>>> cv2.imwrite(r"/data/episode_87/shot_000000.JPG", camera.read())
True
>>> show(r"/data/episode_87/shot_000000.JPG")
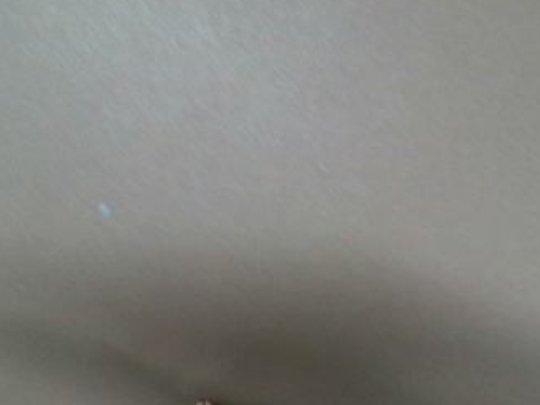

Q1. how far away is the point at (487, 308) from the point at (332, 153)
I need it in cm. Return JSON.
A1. {"result_cm": 6.2}

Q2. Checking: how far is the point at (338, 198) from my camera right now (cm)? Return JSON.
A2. {"result_cm": 17.5}

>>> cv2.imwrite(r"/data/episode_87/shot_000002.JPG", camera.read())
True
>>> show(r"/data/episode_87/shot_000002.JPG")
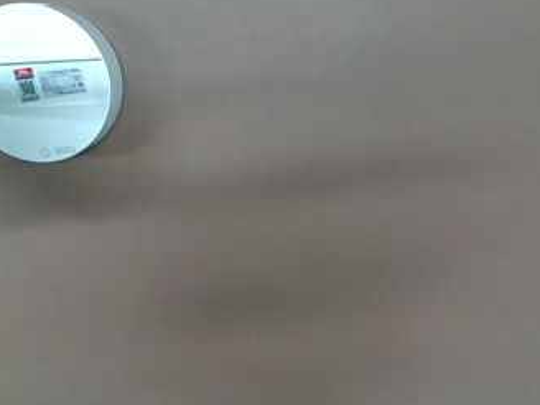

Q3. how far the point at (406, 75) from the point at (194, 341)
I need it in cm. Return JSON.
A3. {"result_cm": 29.9}

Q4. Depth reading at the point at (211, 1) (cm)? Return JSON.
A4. {"result_cm": 50.8}

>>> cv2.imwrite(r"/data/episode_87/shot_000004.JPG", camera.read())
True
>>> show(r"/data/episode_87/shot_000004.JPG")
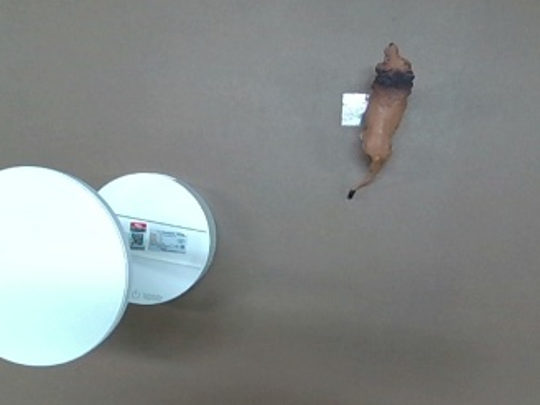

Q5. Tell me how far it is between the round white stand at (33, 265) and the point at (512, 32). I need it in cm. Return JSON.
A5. {"result_cm": 45.1}

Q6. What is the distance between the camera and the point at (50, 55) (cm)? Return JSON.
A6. {"result_cm": 60.6}

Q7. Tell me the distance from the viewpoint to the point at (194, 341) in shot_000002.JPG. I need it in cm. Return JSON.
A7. {"result_cm": 58.5}

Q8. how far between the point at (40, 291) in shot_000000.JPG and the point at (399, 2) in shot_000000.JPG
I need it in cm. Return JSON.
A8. {"result_cm": 12.4}

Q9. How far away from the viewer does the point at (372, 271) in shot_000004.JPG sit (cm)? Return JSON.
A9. {"result_cm": 58.9}

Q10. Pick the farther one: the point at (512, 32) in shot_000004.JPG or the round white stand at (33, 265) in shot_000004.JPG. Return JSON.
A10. {"result": "point at (512, 32) in shot_000004.JPG"}

